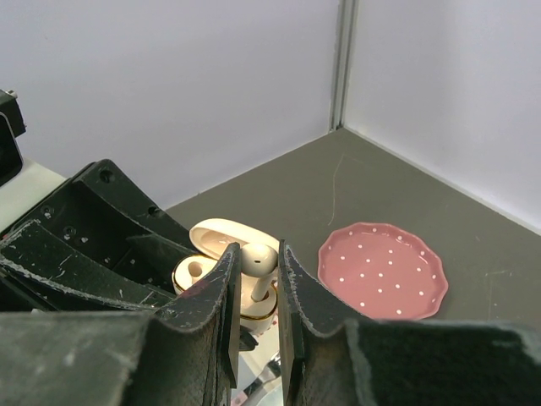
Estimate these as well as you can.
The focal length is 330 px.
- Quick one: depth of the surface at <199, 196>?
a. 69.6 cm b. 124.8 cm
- a. 69.6 cm
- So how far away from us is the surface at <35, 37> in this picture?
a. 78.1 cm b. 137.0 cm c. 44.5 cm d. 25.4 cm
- c. 44.5 cm
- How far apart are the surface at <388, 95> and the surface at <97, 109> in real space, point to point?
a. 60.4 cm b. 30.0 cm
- a. 60.4 cm
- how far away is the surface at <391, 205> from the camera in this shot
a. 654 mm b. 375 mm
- a. 654 mm
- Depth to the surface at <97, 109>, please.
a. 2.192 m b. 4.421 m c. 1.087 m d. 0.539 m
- d. 0.539 m
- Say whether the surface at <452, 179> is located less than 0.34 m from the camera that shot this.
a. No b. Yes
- a. No
